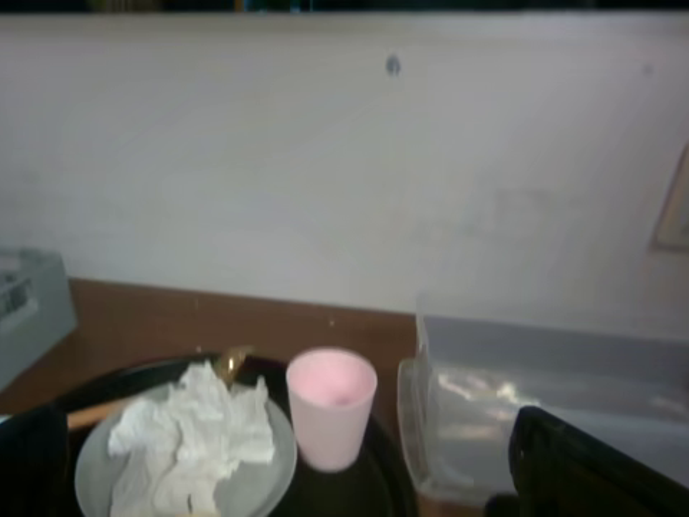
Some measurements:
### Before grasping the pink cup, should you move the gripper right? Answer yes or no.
yes

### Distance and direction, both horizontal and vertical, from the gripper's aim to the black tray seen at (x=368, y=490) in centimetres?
right 6.8 cm and down 27.1 cm

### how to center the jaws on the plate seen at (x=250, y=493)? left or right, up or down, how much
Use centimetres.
left 3.1 cm and down 26.7 cm

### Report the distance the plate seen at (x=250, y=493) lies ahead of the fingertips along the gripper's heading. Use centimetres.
19.8 cm

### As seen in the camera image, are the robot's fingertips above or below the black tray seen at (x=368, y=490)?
above

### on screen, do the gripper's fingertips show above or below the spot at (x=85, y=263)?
below

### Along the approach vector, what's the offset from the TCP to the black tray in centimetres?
20.5 cm

